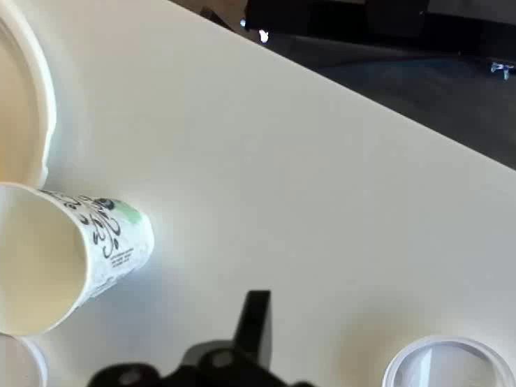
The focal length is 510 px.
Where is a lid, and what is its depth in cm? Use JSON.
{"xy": [448, 381], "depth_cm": 38.6}
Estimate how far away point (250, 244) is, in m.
0.391
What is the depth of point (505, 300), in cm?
37.2
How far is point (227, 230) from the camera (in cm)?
39.1
